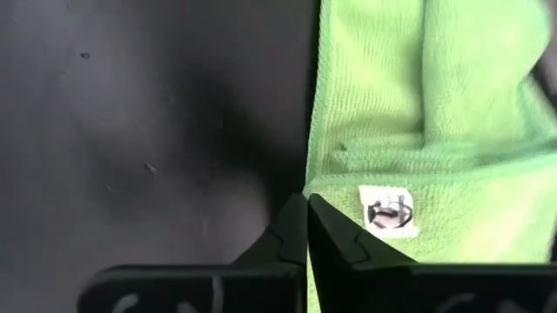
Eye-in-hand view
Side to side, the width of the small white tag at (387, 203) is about 2.2 cm.
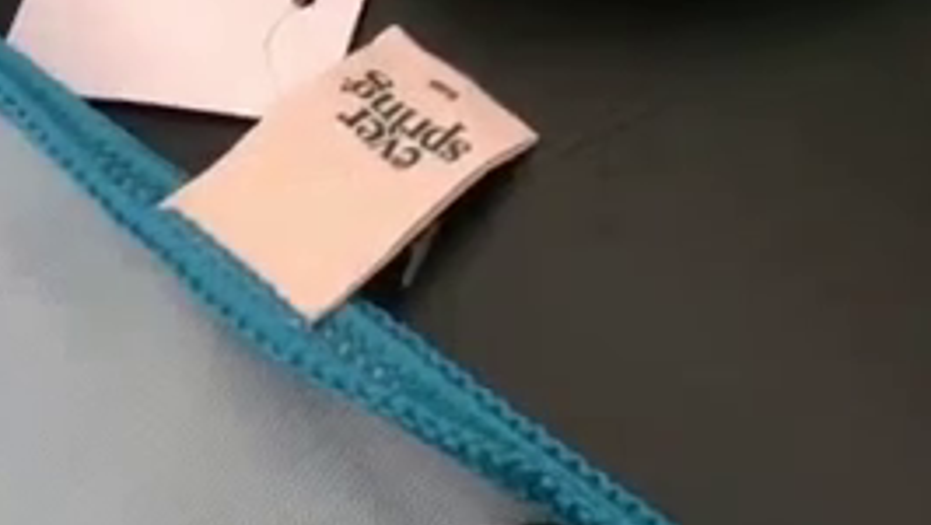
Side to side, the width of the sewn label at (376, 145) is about 3.2 cm.
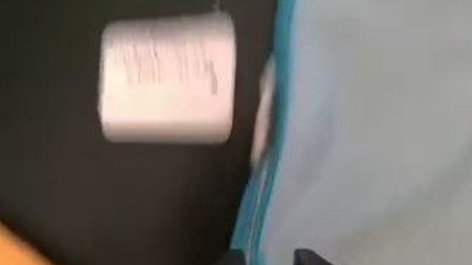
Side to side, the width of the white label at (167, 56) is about 5.0 cm.
